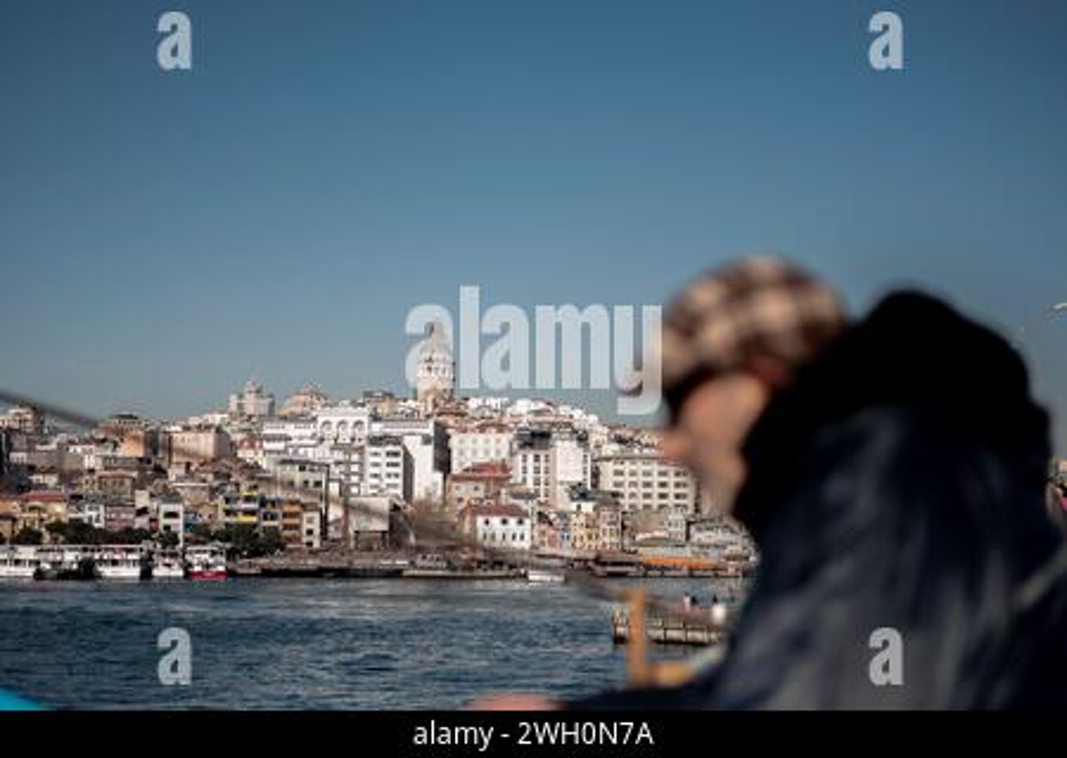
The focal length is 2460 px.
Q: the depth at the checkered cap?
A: 3.44 meters
